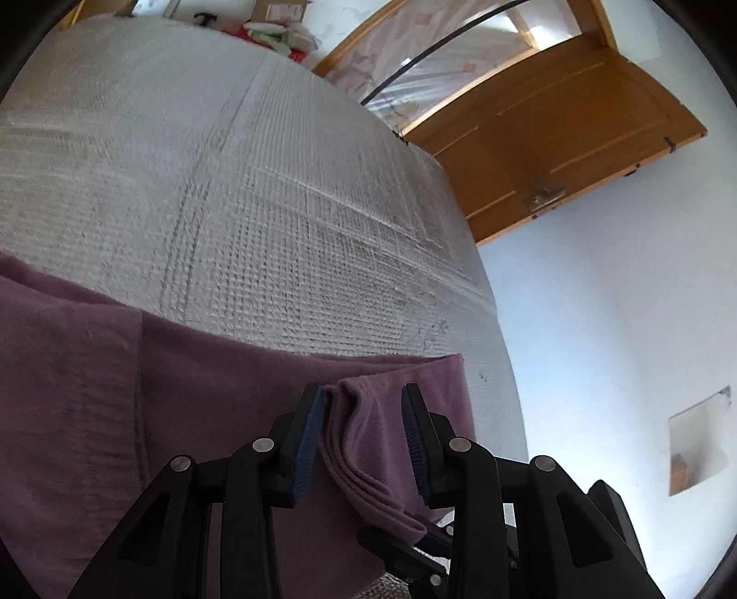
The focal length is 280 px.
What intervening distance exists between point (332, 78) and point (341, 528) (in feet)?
5.985

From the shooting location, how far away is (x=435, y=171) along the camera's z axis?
55.6 cm

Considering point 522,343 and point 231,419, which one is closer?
point 231,419

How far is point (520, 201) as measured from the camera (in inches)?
40.20

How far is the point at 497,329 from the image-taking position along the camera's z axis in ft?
1.506

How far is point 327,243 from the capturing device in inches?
9.05

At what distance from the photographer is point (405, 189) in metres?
0.392

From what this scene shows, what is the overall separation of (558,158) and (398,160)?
3.288 feet

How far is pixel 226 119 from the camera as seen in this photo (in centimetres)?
19.1

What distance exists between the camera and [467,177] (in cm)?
125.2

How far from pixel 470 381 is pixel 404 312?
0.135 m

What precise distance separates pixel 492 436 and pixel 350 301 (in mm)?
265

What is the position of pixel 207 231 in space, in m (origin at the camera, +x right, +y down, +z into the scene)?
(-0.102, -0.055, 0.155)

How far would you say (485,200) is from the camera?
1156mm

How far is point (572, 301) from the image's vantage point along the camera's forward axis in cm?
104.1

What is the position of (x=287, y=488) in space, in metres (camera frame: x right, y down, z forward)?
(-0.021, 0.045, 0.063)

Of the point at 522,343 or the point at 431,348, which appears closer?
the point at 431,348

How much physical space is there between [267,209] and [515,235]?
4.499ft

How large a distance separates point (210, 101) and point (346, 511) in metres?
0.353

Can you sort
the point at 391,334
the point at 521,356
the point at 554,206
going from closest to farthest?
the point at 391,334
the point at 554,206
the point at 521,356

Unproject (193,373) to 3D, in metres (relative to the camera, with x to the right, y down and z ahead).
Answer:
(-0.076, 0.025, 0.106)

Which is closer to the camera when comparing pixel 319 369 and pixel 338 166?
pixel 319 369

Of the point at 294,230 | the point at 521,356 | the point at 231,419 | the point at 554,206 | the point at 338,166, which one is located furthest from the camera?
the point at 521,356
